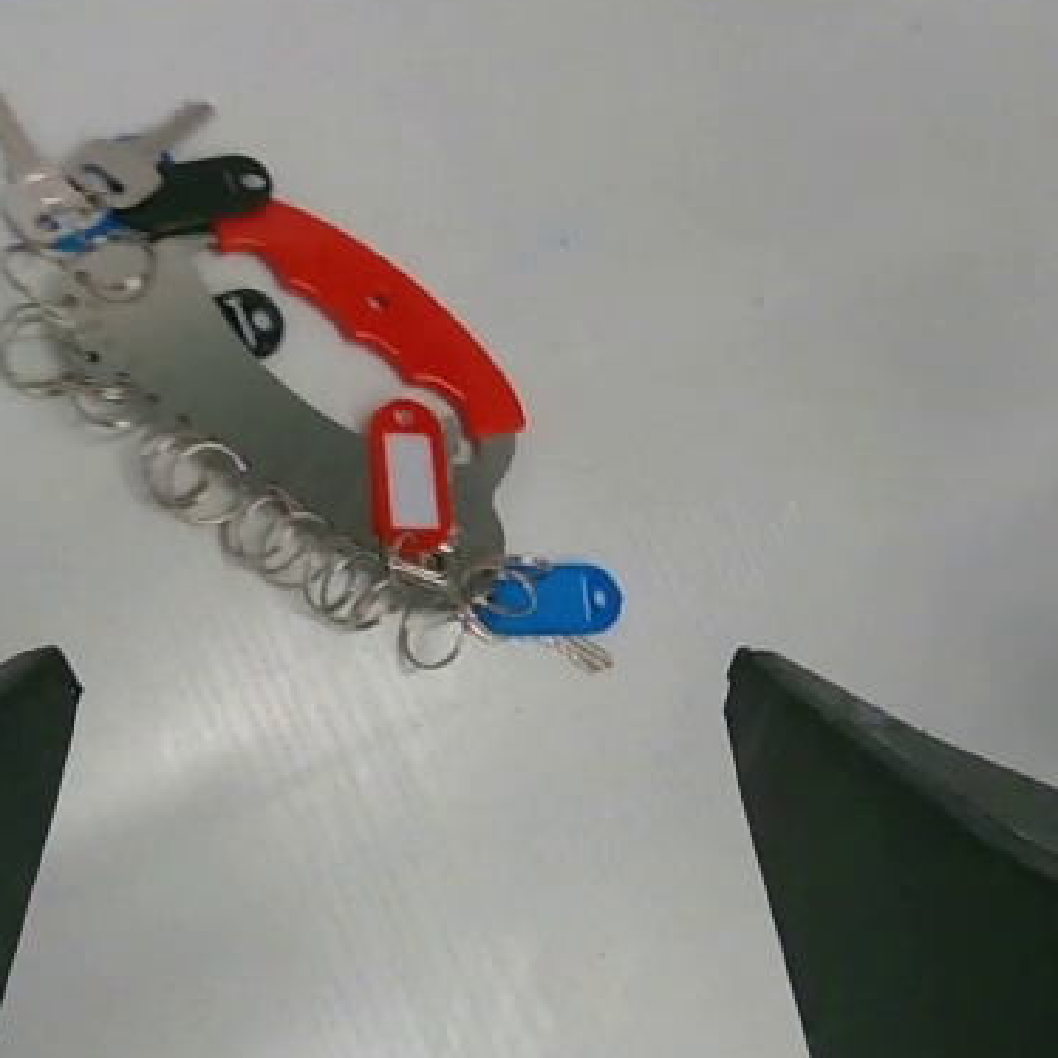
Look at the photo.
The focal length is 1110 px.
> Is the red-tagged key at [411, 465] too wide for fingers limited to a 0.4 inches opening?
Yes
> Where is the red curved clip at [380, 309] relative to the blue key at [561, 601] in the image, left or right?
Left
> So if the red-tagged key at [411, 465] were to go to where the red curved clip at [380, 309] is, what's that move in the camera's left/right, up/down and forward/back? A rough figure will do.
Left: 0 inches, then up: 2 inches, then forward: 0 inches
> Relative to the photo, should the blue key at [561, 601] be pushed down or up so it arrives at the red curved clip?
Up
